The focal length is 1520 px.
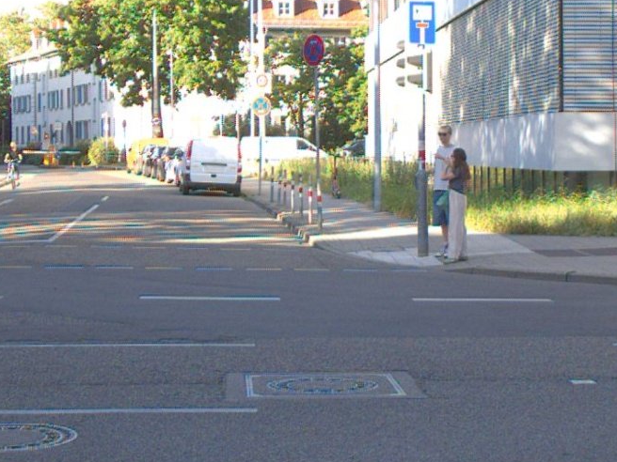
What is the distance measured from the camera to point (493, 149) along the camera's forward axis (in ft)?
129

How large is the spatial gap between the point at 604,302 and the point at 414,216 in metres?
15.3

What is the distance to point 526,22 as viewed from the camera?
35335 millimetres

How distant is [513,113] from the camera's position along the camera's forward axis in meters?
37.4

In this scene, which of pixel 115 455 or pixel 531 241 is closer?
pixel 115 455

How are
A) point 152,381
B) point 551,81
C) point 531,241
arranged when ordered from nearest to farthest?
point 152,381
point 531,241
point 551,81

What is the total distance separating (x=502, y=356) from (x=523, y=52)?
25317mm

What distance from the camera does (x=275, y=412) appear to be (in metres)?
8.87

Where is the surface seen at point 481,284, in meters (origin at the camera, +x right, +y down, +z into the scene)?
(2.08, 0.62, 18.44)

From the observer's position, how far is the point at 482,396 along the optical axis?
30.8ft

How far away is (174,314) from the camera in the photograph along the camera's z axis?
14.5 metres

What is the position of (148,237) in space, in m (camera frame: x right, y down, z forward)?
(-2.91, 0.11, 27.59)

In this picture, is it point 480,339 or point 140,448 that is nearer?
point 140,448

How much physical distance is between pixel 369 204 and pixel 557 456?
95.2ft

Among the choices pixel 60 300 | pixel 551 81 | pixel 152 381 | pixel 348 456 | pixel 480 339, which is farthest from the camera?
pixel 551 81

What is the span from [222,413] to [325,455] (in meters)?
1.39

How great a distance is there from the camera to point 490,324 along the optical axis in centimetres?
1369

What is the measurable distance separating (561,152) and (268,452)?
24.5 m

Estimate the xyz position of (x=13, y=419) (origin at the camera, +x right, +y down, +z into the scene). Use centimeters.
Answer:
(-169, 103, 877)

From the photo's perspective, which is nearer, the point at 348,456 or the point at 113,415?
the point at 348,456

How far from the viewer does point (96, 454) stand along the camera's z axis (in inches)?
302

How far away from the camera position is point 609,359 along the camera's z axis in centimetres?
1126

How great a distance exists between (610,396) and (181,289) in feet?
27.5
